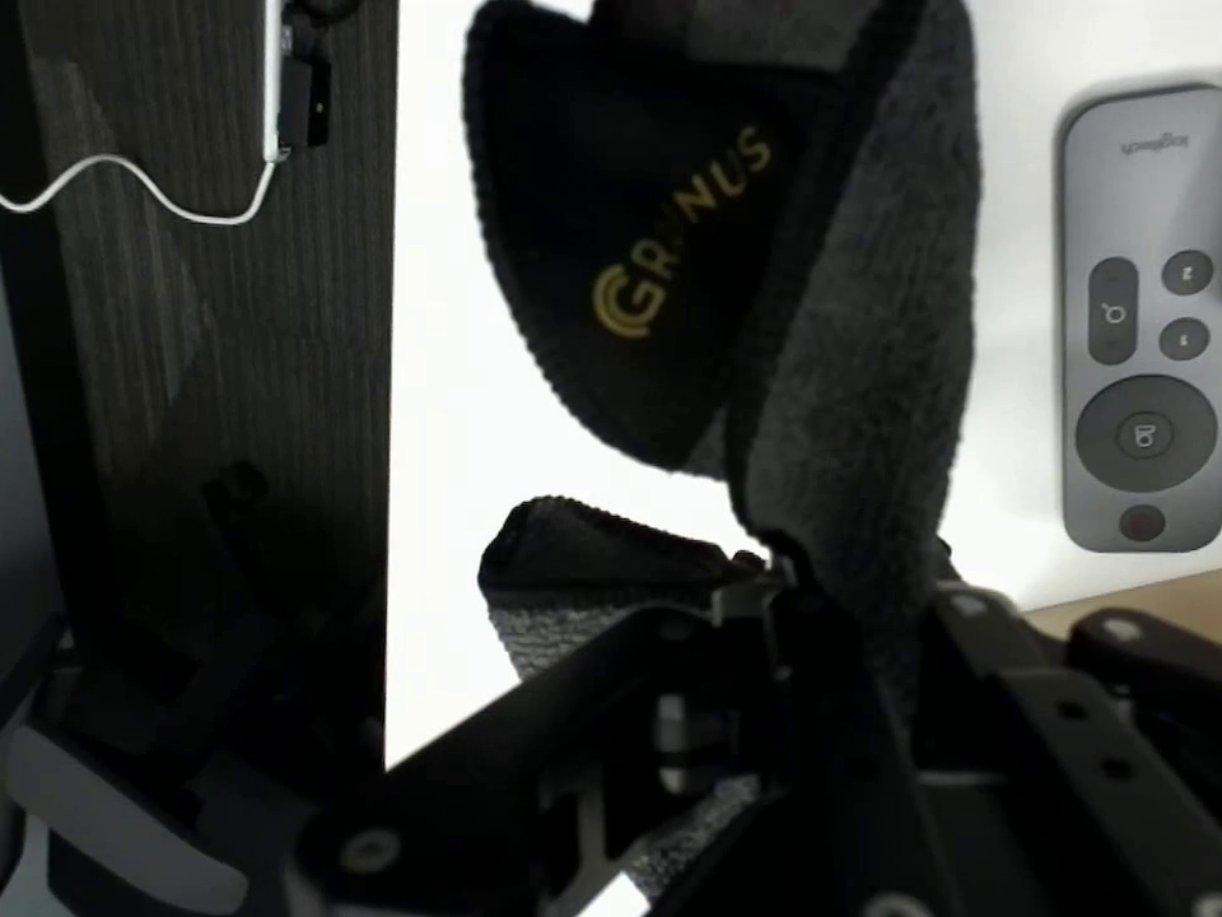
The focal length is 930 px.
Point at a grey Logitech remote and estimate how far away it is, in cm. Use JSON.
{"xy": [1153, 320], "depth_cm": 27.8}
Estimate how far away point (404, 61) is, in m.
0.322
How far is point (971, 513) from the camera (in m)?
0.327
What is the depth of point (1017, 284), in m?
0.293
